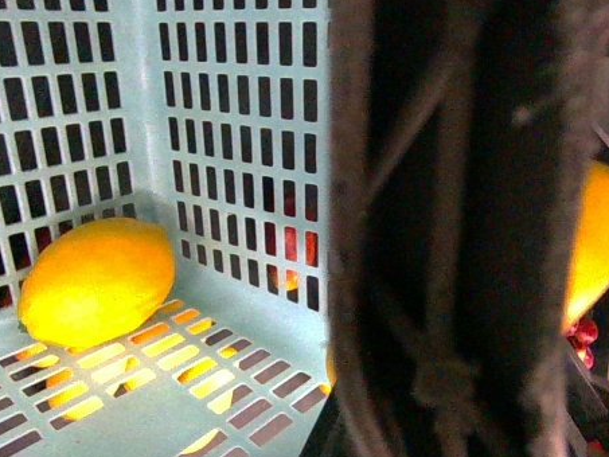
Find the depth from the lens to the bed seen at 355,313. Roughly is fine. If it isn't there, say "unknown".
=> unknown
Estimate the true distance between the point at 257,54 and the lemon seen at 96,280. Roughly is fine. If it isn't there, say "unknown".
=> 144 millimeters
